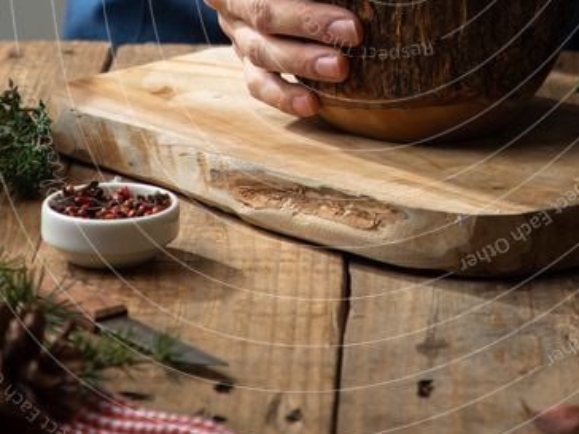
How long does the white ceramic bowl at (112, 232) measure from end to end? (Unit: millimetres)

Estimated 71 millimetres.

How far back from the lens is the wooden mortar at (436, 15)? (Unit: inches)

It's 53.2 inches away.

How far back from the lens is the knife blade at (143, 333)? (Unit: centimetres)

Approximately 120.7 centimetres.

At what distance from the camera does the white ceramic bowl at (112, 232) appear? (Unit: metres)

Roughly 1.278 metres.

